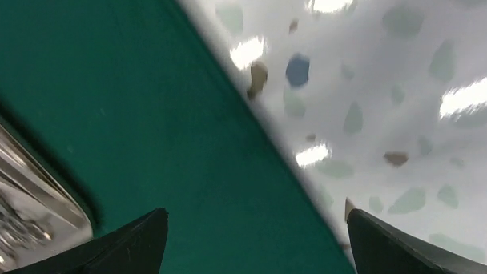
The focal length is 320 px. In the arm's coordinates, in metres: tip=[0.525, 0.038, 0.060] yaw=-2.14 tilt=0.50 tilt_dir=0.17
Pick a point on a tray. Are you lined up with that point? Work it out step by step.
Tray: at (29, 214)
Going straight down, the gripper lands at: (282, 176)
Offset right in the image: about -0.249 m
Offset up in the image: about -0.089 m
Image right, in the arm's axes = (cos(yaw), sin(yaw)) = (cos(-2.14), sin(-2.14)) = (-0.539, -0.842)
Image up, in the arm's axes = (-sin(yaw), cos(yaw)) = (0.842, -0.539)
Move = offset right * image right + offset up * image up = -0.249 * (-0.539, -0.842) + (-0.089) * (0.842, -0.539) = (0.059, 0.258) m
Goal = tip + move = (0.525, 0.038) + (0.059, 0.258) = (0.584, 0.296) m
Distance to move = sqrt(0.059^2 + 0.258^2) = 0.265 m
Lined up (within 0.02 m)? 0.265 >= 0.02, so no
